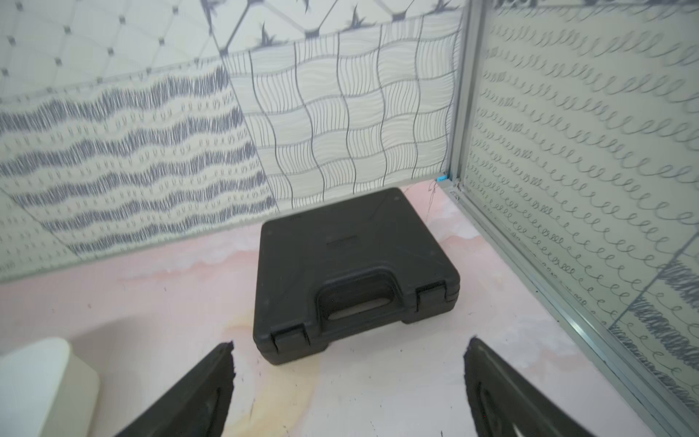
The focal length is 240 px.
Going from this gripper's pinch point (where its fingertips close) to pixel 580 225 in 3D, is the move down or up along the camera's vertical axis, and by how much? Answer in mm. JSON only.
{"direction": "up", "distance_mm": 38}

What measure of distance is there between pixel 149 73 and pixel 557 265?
658mm

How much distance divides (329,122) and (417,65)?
0.179m

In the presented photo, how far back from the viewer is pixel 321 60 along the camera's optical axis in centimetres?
39.4

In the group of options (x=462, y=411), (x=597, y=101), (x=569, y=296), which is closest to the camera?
(x=462, y=411)

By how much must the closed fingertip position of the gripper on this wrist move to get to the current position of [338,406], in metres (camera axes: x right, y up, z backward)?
(-0.009, -0.131, -0.153)

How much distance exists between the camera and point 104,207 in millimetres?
451

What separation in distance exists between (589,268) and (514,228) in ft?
0.417

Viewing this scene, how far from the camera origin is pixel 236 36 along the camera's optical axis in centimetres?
35.6

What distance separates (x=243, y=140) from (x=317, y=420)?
0.399 metres

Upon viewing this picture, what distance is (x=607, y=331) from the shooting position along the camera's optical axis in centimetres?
30.5

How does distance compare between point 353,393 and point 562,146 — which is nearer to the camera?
point 353,393

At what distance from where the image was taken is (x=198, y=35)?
1.141 feet

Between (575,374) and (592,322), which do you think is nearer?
(575,374)

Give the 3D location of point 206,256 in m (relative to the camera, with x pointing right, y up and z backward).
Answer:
(-0.252, -0.070, -0.440)

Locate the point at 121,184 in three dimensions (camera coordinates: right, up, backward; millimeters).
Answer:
(-400, 49, -434)

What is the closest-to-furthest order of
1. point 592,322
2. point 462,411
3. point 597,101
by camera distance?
1. point 462,411
2. point 597,101
3. point 592,322

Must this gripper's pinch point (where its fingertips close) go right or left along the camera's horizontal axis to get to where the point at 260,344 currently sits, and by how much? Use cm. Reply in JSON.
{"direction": "left", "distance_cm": 8.9}

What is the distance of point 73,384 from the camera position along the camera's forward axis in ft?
0.867

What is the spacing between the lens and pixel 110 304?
0.387 m

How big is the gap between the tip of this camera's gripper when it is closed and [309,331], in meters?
0.176

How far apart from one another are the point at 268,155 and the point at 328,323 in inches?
12.32

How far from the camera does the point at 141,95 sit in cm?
37.2

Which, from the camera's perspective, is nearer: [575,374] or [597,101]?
[575,374]

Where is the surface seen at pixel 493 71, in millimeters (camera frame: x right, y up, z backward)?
(244, 221, -405)

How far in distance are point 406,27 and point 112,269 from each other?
0.648 m

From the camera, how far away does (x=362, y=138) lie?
0.479 meters
